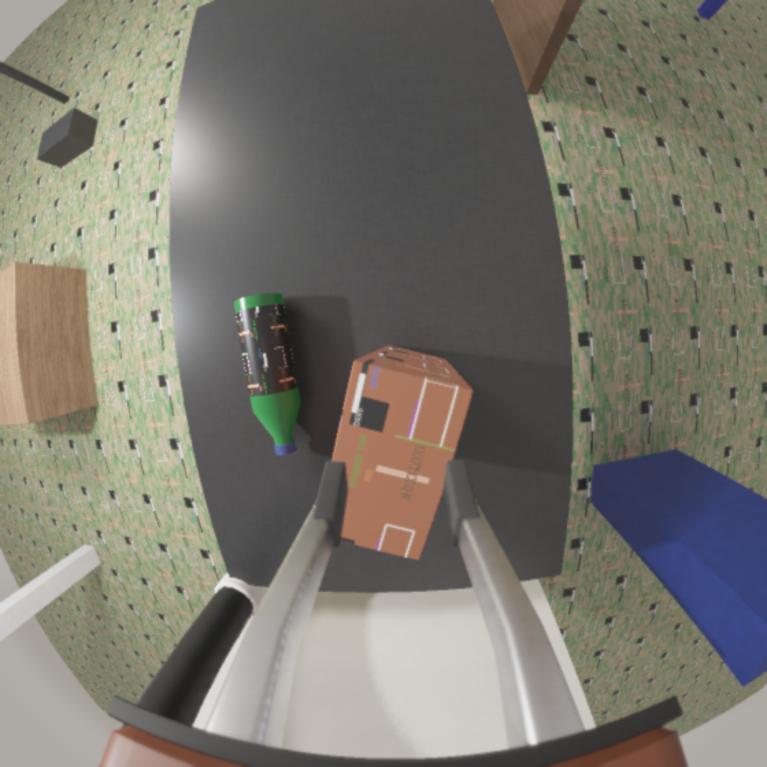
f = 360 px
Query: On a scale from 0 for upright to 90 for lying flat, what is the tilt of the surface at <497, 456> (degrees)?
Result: Around 90 degrees
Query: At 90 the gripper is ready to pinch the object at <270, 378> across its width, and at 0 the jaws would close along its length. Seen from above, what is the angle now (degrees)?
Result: Around 82 degrees
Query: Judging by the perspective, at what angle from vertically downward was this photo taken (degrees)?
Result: Around 10 degrees
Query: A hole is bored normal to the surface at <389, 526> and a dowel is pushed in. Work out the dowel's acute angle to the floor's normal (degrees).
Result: Around 0 degrees
